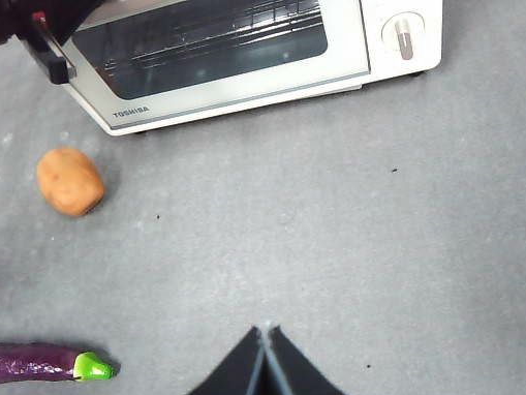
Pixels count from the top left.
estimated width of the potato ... 0.074 metres
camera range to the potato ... 0.484 metres
